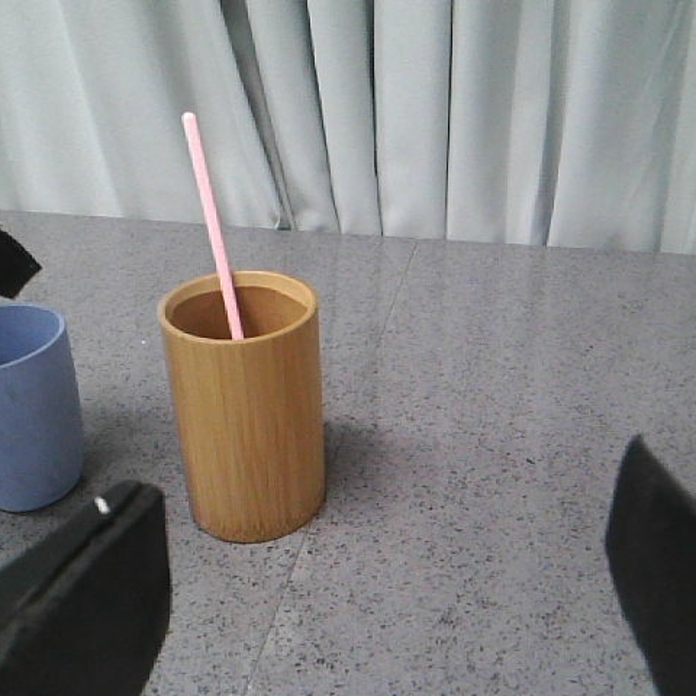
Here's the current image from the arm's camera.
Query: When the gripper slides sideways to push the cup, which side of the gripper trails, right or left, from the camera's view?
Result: right
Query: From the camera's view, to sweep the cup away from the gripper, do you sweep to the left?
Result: yes
